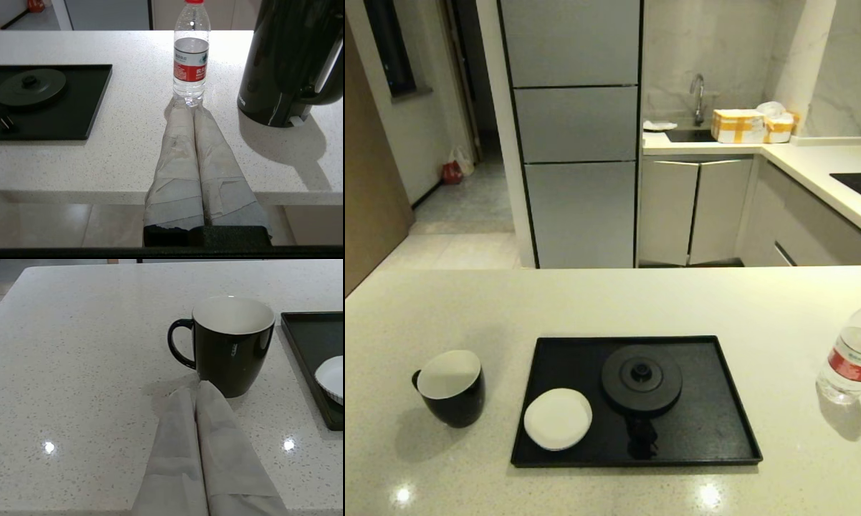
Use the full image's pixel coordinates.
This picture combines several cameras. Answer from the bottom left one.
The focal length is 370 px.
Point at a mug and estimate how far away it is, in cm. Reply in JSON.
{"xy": [232, 344], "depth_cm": 38.2}
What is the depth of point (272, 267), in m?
0.749
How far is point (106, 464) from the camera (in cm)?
37.9
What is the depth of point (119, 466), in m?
0.377
